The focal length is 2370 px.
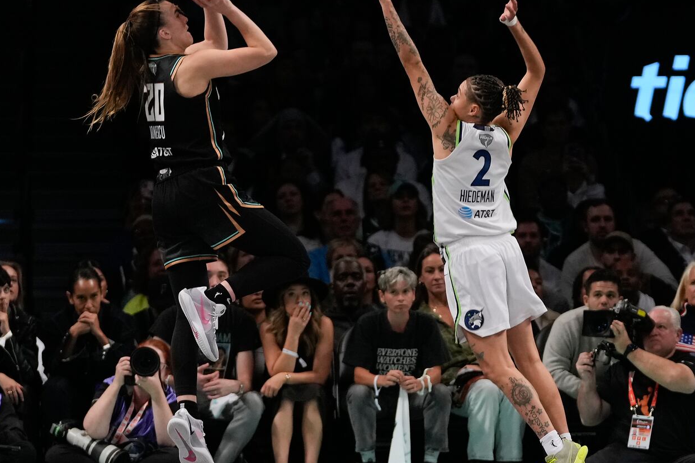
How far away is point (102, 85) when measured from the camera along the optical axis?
26229 millimetres

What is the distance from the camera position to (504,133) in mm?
13277

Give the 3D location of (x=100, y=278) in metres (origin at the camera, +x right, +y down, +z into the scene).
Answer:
(-1.90, 0.36, 18.28)

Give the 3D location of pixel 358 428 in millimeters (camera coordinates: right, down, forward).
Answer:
(77, 1420, 17147)

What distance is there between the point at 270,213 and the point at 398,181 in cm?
963

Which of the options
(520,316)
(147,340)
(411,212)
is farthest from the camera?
(411,212)

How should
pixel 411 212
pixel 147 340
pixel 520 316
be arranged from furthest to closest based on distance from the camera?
pixel 411 212
pixel 147 340
pixel 520 316

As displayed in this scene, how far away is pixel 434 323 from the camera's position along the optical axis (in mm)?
17718

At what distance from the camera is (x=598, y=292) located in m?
17.2

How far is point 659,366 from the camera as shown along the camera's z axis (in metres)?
15.6

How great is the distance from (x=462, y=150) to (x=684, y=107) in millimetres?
11277

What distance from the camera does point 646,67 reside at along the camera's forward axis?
79.2ft

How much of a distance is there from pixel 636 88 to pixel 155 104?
12.6m

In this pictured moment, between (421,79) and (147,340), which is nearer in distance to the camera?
(421,79)

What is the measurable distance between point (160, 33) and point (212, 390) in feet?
16.9

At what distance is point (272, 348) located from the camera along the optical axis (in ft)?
58.9

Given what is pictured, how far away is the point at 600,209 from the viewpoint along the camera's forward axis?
20612 millimetres

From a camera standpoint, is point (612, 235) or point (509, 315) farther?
point (612, 235)

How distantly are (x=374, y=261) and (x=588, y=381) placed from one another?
4289mm

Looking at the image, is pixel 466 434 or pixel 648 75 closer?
pixel 466 434

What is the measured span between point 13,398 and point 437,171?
5282 mm

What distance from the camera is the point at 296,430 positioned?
17.8 metres

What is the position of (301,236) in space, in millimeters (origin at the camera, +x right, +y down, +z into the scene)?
(-412, 48, 21327)
